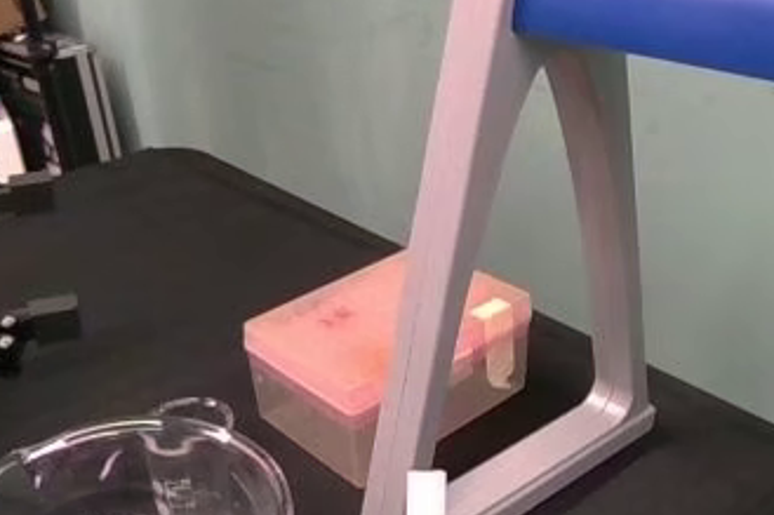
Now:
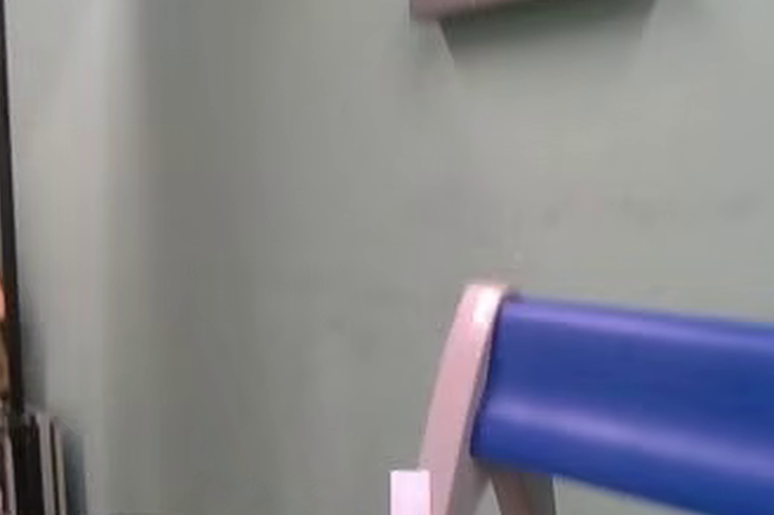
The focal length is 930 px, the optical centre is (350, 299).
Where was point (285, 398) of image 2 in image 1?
[326, 5]
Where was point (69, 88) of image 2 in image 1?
out of view
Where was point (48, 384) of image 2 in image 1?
[81, 12]
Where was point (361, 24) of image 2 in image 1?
out of view
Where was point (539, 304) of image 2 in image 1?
out of view
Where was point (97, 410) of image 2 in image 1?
[133, 35]
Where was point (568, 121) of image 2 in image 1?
out of view
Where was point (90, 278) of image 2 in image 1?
out of view
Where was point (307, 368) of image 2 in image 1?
out of view
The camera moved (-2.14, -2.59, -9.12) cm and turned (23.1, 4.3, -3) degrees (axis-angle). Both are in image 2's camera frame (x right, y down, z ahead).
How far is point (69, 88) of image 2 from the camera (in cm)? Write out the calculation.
Same point in image 1: out of view, so can't triangulate
Depth ≈ 159.2 cm
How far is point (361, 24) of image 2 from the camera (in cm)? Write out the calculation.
Same point in image 1: out of view, so can't triangulate
Depth ≈ 101.1 cm
